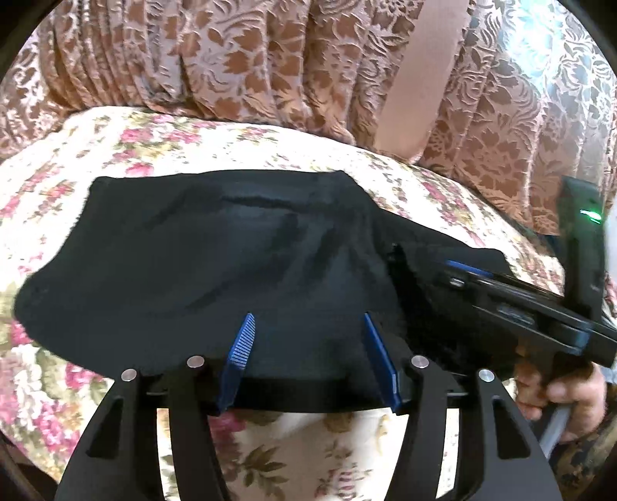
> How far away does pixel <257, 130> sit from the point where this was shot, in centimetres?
It's 39.1 cm away.
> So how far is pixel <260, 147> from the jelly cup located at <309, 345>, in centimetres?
I can't find the jelly cup in this picture.
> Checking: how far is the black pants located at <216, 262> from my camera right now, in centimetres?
I'd estimate 18.1 cm.
